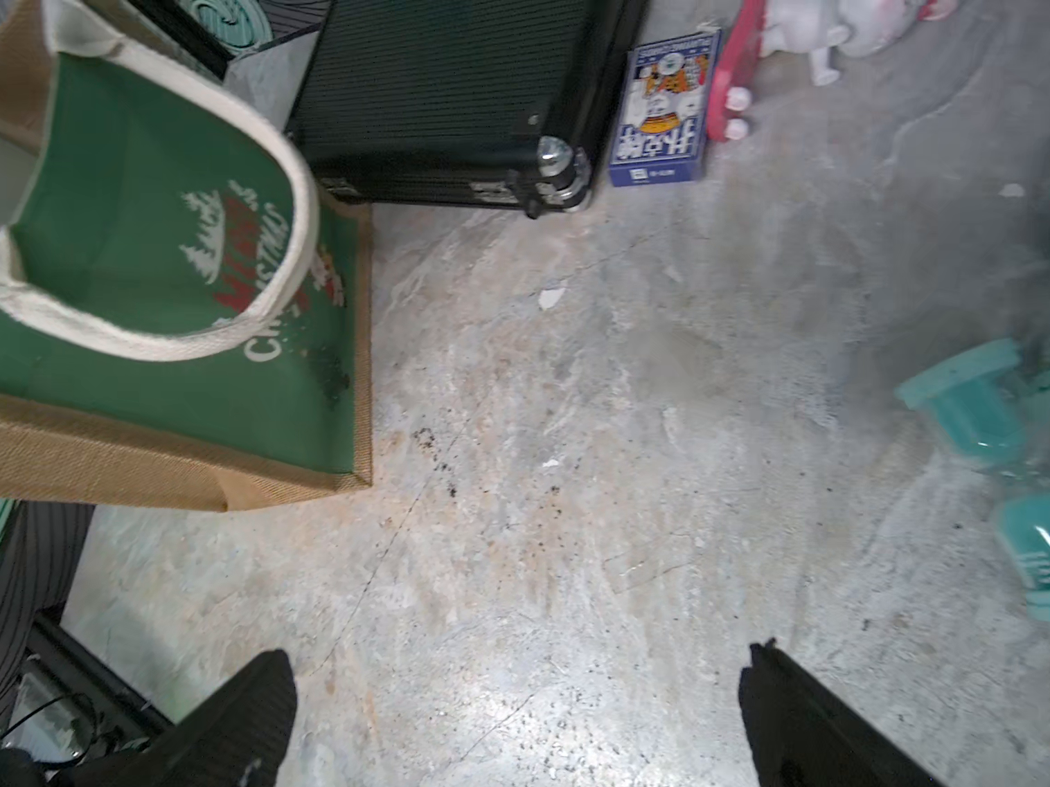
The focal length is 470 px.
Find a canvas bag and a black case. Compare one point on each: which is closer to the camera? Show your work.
Canvas bag: pixel (238, 428), depth ≈ 30.0 cm
Black case: pixel (455, 105), depth ≈ 34.1 cm
Comparison: 30.0 < 34.1
Answer: canvas bag
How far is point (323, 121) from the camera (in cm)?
40.7
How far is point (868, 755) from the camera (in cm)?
6.5
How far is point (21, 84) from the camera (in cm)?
27.4
